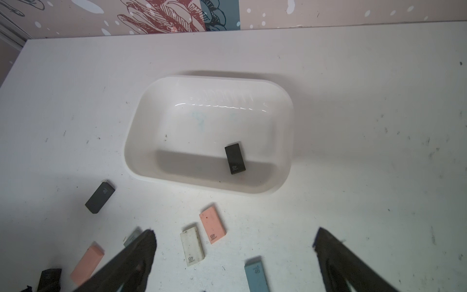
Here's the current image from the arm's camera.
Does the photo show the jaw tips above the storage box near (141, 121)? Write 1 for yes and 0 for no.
0
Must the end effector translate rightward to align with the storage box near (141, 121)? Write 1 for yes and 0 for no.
0
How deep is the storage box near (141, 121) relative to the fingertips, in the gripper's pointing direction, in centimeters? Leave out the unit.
19.7
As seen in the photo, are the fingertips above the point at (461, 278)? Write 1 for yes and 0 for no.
1
